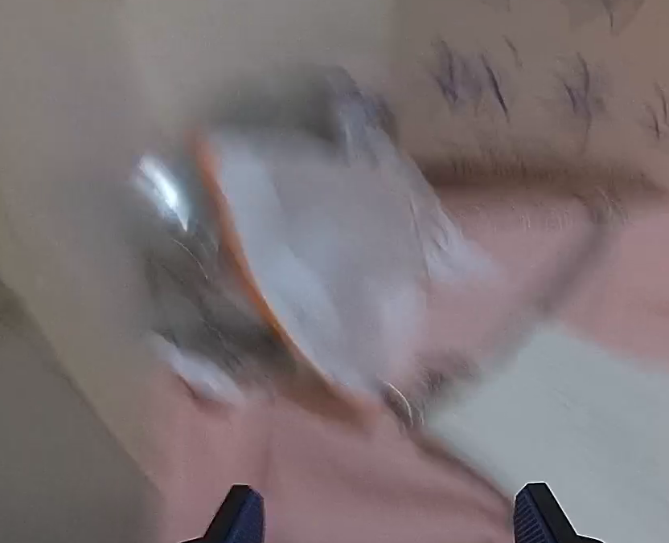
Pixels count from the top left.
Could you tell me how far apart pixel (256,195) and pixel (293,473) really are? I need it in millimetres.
Estimated: 97 millimetres.
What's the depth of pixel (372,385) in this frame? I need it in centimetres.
Close to 18.6 centimetres.
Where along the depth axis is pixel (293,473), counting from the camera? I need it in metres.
The camera is 0.162 metres from pixel (293,473).
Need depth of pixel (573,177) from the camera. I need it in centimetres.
Maybe 31.7 centimetres.
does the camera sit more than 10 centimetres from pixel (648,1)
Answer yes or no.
Yes.
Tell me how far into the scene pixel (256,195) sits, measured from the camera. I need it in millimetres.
166 millimetres from the camera.
